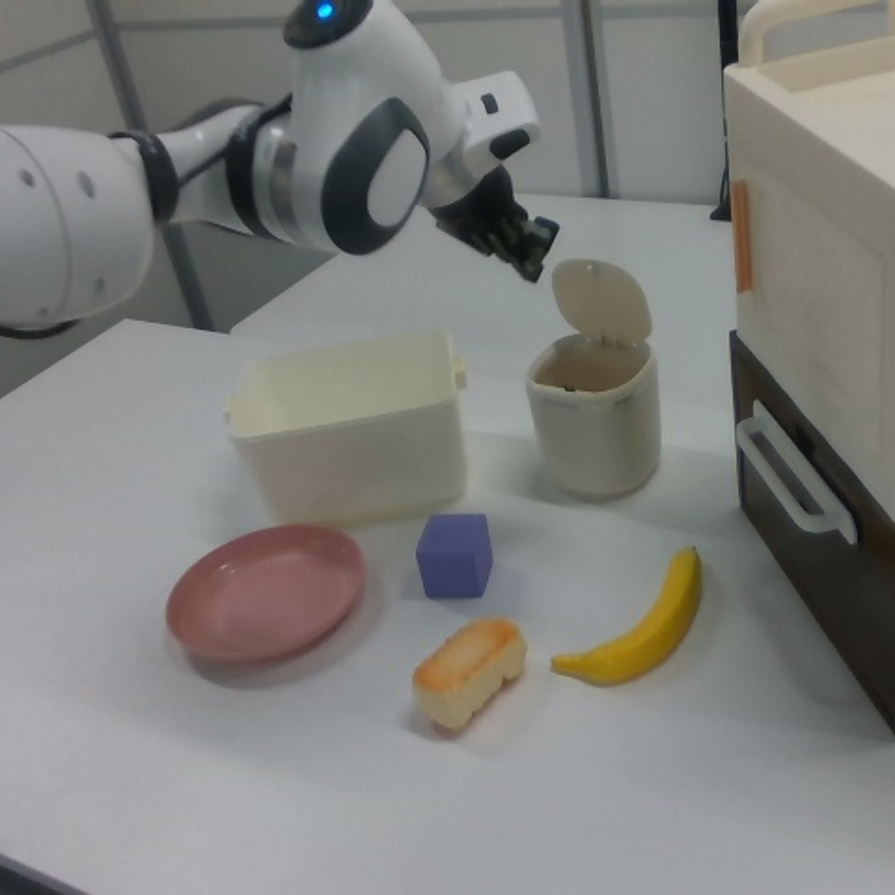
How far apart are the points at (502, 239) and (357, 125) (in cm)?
23.5
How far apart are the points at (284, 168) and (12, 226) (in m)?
0.250
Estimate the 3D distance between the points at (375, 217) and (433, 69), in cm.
12.5
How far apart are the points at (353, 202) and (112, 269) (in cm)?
20.5
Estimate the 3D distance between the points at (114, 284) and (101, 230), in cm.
3.5
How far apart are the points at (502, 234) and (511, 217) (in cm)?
3.0
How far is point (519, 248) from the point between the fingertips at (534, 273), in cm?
6.3
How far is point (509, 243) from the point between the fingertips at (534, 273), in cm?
8.1
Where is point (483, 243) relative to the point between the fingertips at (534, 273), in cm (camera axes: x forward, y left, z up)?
-6.8, 4.3, 1.7
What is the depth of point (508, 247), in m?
1.012
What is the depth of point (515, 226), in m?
0.976
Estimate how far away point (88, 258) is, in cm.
60.5
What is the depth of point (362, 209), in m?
0.790
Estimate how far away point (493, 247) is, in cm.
103.1
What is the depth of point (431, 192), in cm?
90.1
